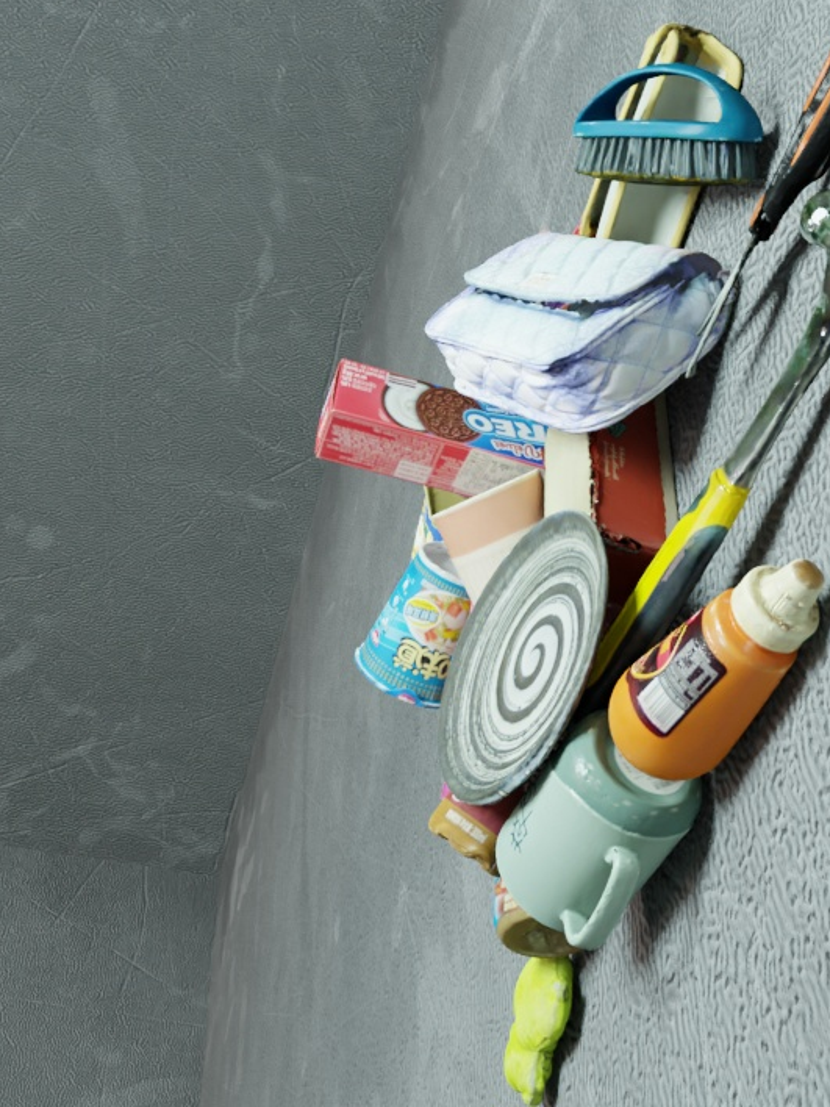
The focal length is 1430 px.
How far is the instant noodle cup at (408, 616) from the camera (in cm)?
115.7
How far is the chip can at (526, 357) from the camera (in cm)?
114.0
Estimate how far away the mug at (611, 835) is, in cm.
76.8
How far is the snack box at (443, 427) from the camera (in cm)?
106.5
